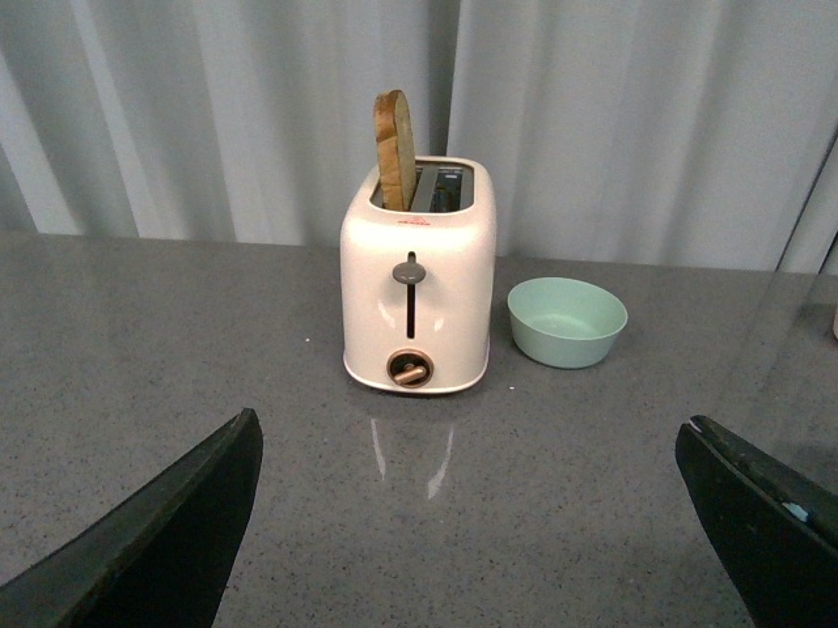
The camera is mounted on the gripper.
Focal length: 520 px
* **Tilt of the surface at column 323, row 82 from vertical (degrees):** 1
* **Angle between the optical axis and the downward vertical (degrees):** 59
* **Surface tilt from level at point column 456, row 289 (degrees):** 90
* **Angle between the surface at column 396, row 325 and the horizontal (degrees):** 90
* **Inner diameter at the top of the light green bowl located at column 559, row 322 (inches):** 4.6
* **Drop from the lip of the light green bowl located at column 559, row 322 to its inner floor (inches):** 1.6
